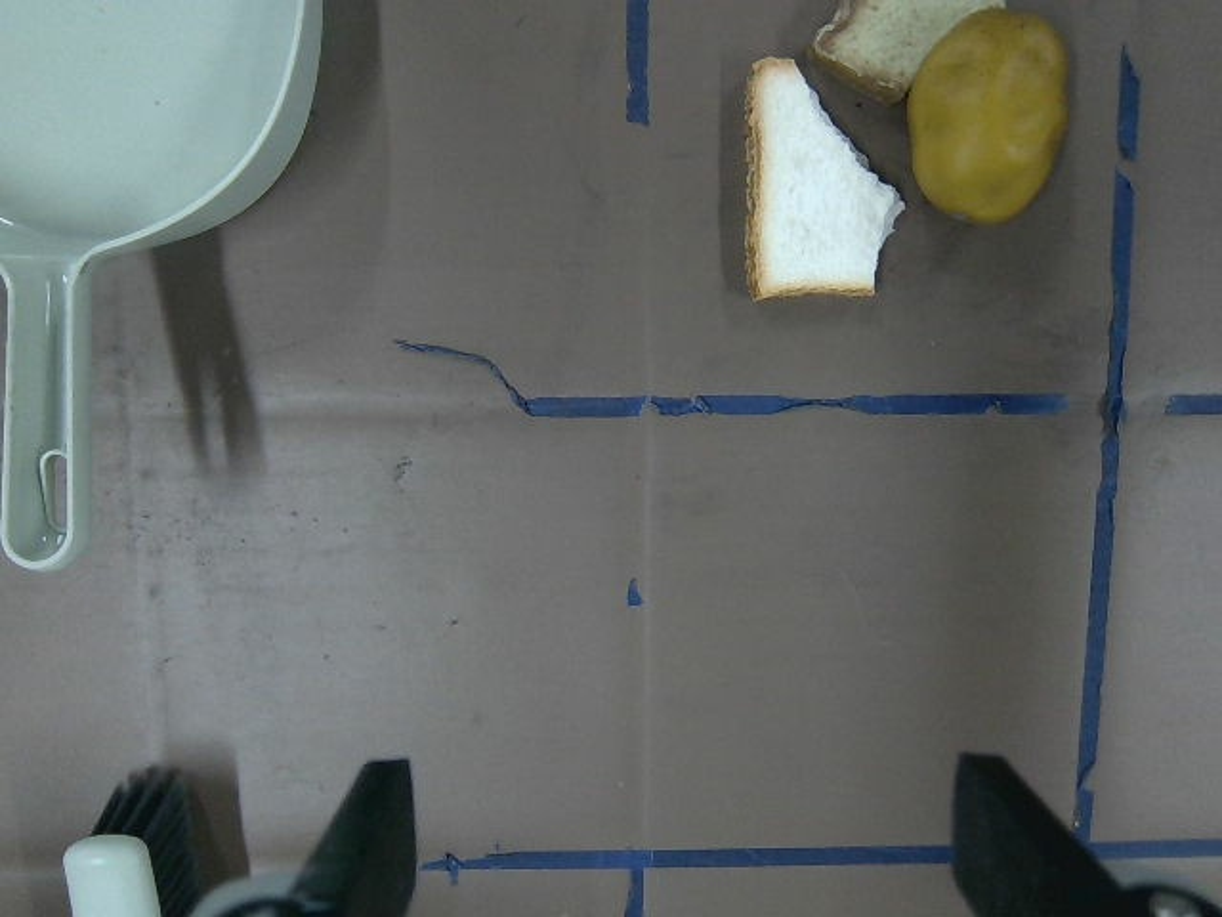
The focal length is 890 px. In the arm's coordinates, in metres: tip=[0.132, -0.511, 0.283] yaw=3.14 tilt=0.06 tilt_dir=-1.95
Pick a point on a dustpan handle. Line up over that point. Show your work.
Dustpan handle: at (44, 478)
Where the gripper would land: (628, 541)
Error right in the image ≈ -0.239 m
Error up in the image ≈ 0.044 m
Image right, in the arm's axes = (cos(yaw), sin(yaw)) = (cos(3.14), sin(3.14)) = (-1.000, 0.002)
Image up, in the arm's axes = (-sin(yaw), cos(yaw)) = (-0.002, -1.000)
Move = error right · image right + error up · image up = -0.239 · (-1.000, 0.002) + 0.044 · (-0.002, -1.000) = (0.239, -0.044) m
Goal = tip + move = (0.132, -0.511) + (0.239, -0.044) = (0.371, -0.555) m
Length of the move = √(0.239² + (-0.044)²) = 0.243 m
Lined up to begin with (within 0.02 m)? 0.243 ≥ 0.02, so no
